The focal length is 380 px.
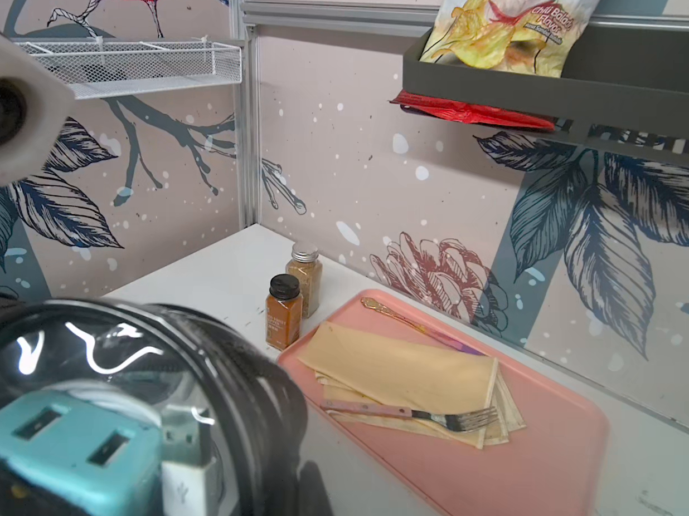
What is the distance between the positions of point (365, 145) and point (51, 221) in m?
0.555

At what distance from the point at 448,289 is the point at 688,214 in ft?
1.055

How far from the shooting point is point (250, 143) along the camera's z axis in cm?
83.9

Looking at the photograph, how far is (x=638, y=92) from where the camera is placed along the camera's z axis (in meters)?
0.363

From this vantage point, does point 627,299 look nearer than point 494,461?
No

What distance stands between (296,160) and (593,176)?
0.514 meters

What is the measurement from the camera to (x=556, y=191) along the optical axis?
58.4cm

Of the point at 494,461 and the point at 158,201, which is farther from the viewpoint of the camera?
the point at 158,201

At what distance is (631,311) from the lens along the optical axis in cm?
58.4

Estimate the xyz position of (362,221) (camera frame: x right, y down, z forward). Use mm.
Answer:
(31, -69, 773)

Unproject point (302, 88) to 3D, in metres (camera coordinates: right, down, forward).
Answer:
(-0.086, -0.309, 0.738)

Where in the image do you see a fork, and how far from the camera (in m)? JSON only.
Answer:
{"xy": [449, 421], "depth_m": 0.494}

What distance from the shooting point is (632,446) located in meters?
0.519

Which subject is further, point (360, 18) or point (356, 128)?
point (356, 128)

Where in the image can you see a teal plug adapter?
(71, 446)

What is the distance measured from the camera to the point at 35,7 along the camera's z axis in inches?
18.26

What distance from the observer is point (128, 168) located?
639 mm

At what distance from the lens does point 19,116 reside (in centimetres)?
8.7

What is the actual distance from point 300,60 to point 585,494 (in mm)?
742
